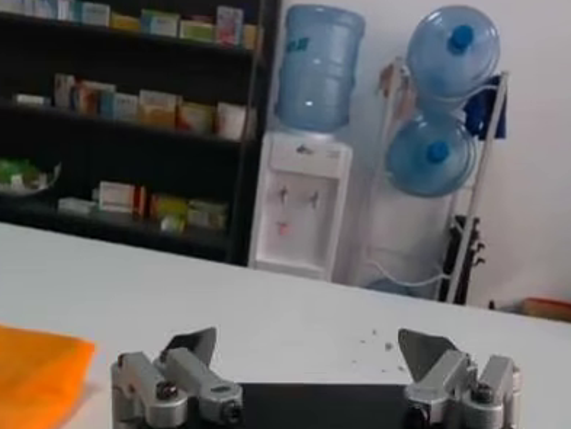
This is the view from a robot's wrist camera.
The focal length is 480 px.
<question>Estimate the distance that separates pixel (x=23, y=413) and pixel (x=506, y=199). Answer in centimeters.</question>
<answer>Close to 186.7 cm.</answer>
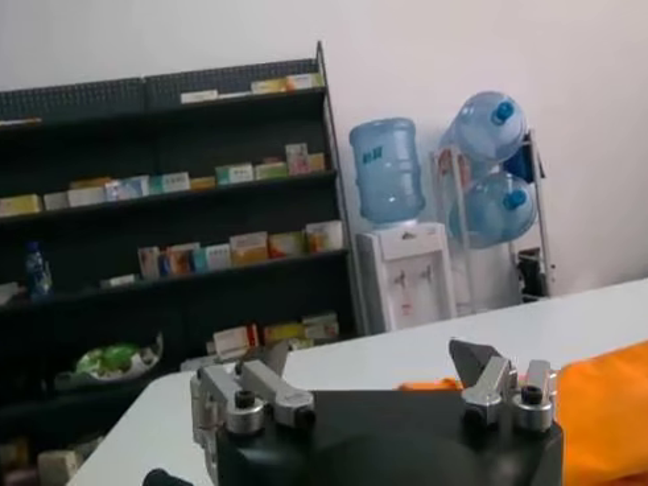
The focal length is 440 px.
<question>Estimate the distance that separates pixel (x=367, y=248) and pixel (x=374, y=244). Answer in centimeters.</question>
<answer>Close to 8.1 cm.</answer>
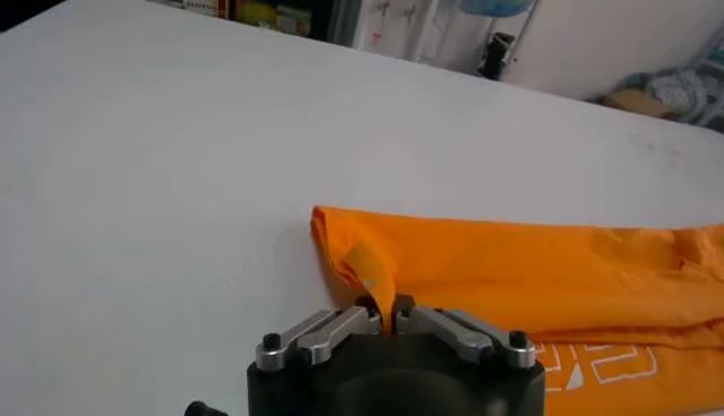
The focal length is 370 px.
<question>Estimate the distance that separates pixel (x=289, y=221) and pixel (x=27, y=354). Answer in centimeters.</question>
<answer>Close to 15.2 cm.</answer>
